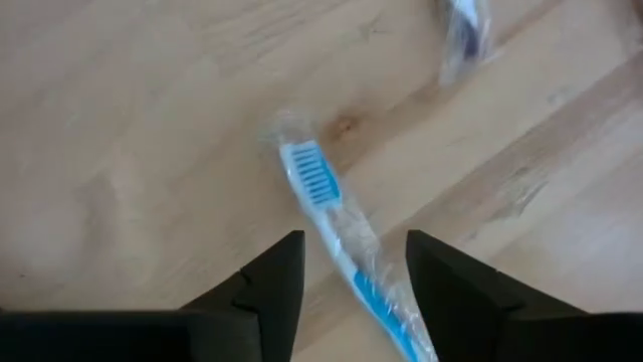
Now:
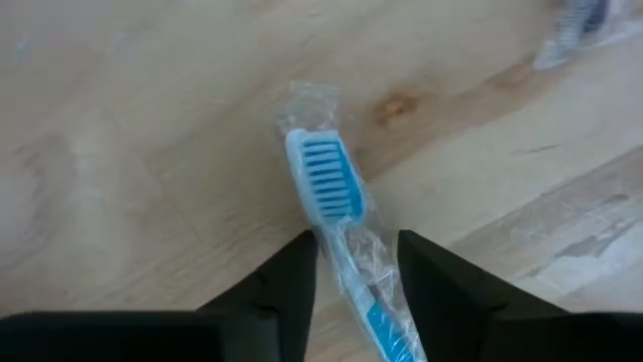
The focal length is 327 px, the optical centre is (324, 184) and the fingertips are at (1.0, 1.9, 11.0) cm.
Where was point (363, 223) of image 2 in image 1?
[342, 206]
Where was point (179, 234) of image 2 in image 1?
[198, 238]
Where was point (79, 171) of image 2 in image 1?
[119, 200]
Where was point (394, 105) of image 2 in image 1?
[344, 123]
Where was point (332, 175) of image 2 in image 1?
[316, 172]
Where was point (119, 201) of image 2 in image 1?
[151, 218]
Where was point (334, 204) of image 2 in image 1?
[320, 193]
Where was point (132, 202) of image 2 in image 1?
[161, 218]
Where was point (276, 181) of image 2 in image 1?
[269, 187]
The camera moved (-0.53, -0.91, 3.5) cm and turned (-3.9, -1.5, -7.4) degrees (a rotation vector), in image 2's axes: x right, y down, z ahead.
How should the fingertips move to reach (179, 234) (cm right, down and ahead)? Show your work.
Same point in image 1: (198, 238)
Lens distortion: small
With the camera's turn undone = (198, 238) rotated by (3.9, 1.5, 7.4) degrees = (204, 199)
Disparity in y = 199 - 234 = -35 px
Pixels from centre = 199 - 184 = 15 px
Depth = (focal length × move down - pixels from centre × move ahead) / disparity = (327 × (-0.91) - 15 × 3.5) / (-35) = (-297.57 - 52.5) / (-35) = -350.07 / (-35) = 10.0 cm
Right of the camera = (x - centre x) × depth / focal length = (179 - 324) × 10.0 / 327 = -4.4 cm
Down from the camera = (y - centre y) × depth / focal length = (234 - 184) × 10.0 / 327 = 1.5 cm
Offset = (right, down, depth) - fingertips = (-4.4, 1.5, 10.0) - (1.0, 1.9, 11.0) = (-5.4, -0.4, -1.0) cm
If I closed now, would that point be between the fingertips? no
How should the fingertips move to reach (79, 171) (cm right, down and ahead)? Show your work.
Same point in image 1: (119, 200)
Lens distortion: small
With the camera's turn undone = (119, 200) rotated by (3.9, 1.5, 7.4) degrees = (131, 152)
Disparity in x = 131 - 79 = 52 px
Pixels from centre = 131 - 324 = -193 px
Depth = (focal length × move right - pixels from centre × move ahead) / disparity = (327 × (-0.53) - (-193) × 3.5) / 52 = (-173.31 - (-675.5)) / 52 = 502.19 / 52 = 9.7 cm
Right of the camera = (x - centre x) × depth / focal length = (79 - 324) × 9.7 / 327 = -7.3 cm
Down from the camera = (y - centre y) × depth / focal length = (171 - 184) × 9.7 / 327 = -0.4 cm
Offset = (right, down, depth) - fingertips = (-7.3, -0.4, 9.7) - (1.0, 1.9, 11.0) = (-8.3, -2.3, -1.3) cm
If I closed now, would that point be between the fingertips? no
